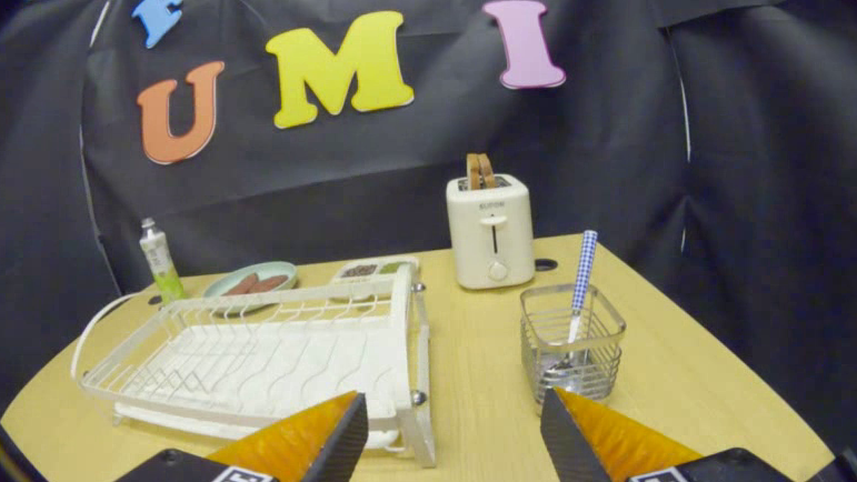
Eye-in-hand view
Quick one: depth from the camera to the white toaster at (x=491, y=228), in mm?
504 millimetres
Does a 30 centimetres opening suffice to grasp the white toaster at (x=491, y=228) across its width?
yes
